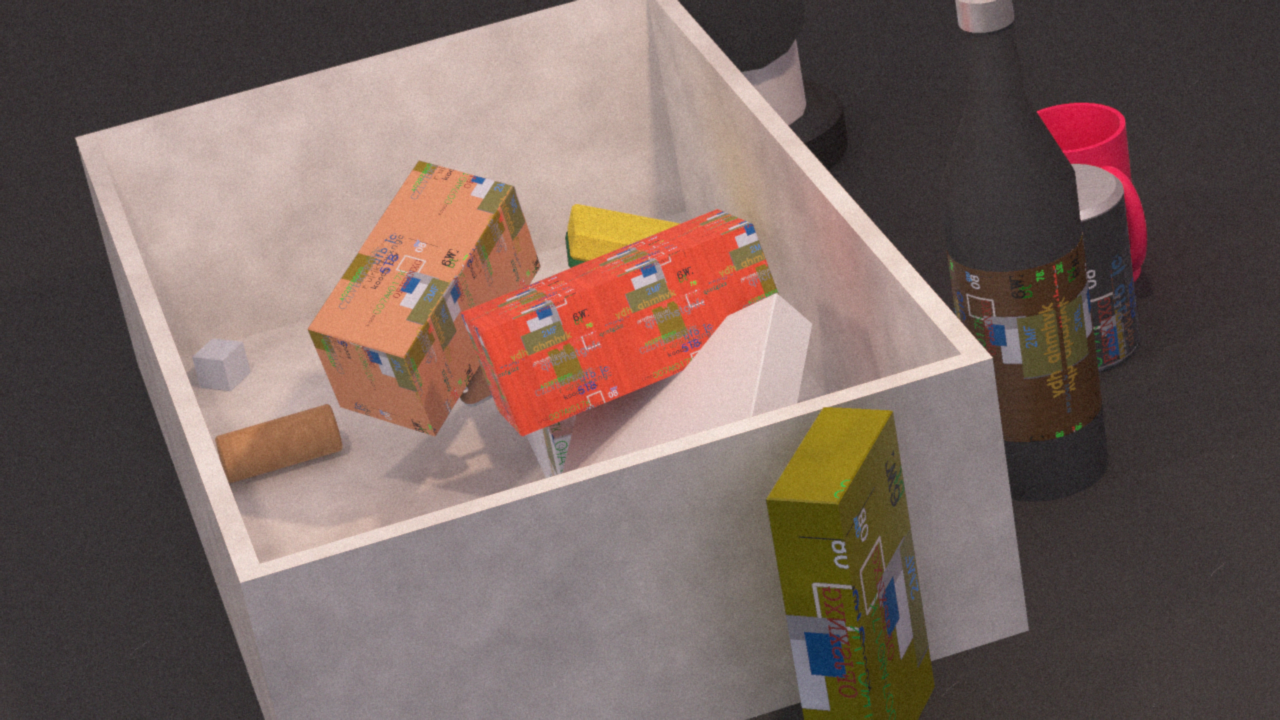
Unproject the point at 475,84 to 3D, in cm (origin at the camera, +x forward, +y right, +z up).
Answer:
(220.9, -10.9, 18.3)

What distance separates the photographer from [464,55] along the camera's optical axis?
2197mm

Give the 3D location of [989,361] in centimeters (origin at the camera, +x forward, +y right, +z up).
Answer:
(171.1, 18.0, -0.1)

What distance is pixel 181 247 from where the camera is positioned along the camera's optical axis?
2199 millimetres

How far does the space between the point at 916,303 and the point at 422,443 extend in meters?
0.418

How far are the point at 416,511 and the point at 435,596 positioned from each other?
12.94 inches

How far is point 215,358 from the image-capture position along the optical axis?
7.109 feet

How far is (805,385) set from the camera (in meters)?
2.056

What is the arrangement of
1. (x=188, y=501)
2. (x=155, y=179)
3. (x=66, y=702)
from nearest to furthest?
(x=66, y=702), (x=188, y=501), (x=155, y=179)

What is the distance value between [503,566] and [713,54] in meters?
0.529

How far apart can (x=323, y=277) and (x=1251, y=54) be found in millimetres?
680

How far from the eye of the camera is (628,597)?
1.709 m

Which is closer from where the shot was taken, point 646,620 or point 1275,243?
point 646,620

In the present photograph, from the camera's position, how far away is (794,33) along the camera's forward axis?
225.5cm

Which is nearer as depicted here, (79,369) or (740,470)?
(740,470)

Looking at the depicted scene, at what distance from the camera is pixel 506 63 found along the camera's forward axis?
2209mm

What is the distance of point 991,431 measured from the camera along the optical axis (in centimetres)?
172.9
